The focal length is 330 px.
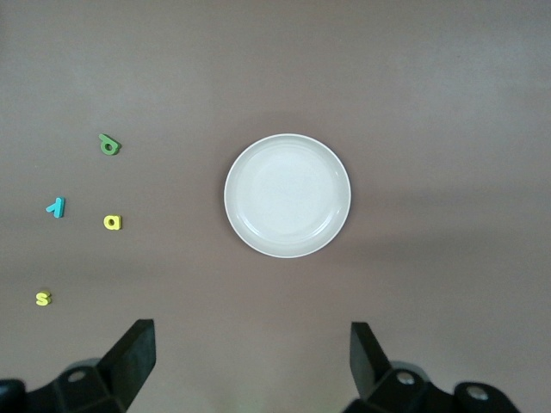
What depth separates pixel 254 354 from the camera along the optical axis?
0.614m

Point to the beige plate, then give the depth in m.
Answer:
(288,194), 0.543 m

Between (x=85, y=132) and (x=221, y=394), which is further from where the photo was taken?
(x=221, y=394)

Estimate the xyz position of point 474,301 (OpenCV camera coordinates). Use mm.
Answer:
(352, 168, 590)

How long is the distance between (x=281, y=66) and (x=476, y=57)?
0.969 ft

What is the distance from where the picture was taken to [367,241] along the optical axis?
1.853ft

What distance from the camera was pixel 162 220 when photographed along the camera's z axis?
1.822 ft

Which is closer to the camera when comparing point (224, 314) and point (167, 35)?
point (167, 35)

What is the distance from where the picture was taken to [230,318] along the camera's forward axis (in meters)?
0.597

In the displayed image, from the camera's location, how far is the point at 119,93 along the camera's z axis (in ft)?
1.669

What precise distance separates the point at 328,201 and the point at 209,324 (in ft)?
1.008

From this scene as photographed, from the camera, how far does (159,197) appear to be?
54.6cm

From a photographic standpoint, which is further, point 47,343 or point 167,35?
point 47,343

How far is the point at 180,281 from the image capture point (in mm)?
581

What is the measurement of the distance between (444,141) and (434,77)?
10.0cm

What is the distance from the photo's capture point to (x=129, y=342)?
12.7 cm

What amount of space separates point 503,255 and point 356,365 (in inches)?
22.25

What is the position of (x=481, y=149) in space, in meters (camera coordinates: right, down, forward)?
(0.328, -0.094, 0.531)
